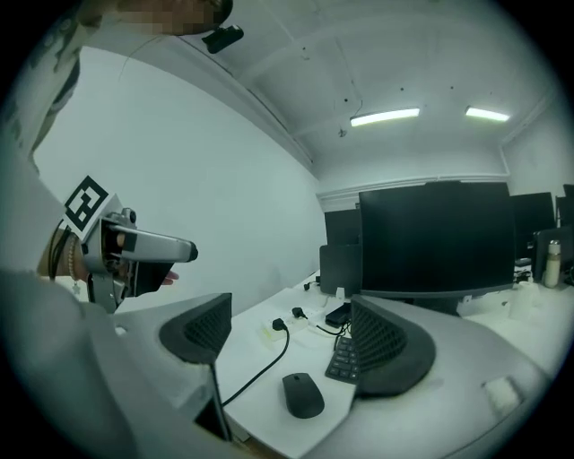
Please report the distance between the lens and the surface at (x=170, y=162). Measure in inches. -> approximately 28.6 inches
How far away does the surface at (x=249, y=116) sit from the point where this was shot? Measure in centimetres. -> approximately 172.8 centimetres
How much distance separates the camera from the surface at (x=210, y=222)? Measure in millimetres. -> approximately 1001 millimetres
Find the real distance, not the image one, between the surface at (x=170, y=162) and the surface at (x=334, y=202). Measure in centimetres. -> approximately 350.2 centimetres
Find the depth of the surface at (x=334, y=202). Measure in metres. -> approximately 3.504 metres
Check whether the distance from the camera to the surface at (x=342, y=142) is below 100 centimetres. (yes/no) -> no
